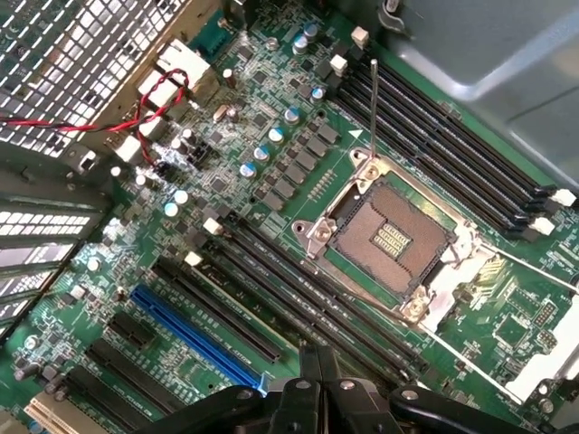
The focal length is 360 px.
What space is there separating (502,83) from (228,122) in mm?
151

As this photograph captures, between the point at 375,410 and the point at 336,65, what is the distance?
0.172 meters

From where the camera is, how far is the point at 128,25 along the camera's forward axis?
0.515 feet

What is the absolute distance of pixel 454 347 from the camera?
213 millimetres

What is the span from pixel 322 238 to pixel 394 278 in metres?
0.050

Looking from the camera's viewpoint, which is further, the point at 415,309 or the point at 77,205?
the point at 415,309

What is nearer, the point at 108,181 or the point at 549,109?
the point at 549,109

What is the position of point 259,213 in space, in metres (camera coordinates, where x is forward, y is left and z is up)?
(0.214, 0.018, 0.004)

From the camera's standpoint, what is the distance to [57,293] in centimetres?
21.1

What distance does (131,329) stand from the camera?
0.202 metres

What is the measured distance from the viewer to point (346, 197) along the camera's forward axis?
213 millimetres

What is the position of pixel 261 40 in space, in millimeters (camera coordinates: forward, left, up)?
(216, 17, 111)

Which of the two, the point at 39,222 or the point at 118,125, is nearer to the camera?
the point at 39,222

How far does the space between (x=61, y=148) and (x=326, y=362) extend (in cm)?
15.8

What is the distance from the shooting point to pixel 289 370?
8.31 inches

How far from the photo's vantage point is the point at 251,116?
215mm

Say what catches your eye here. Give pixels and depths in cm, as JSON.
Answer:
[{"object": "socket", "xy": [392, 237], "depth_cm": 21.4}]

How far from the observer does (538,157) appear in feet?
0.686
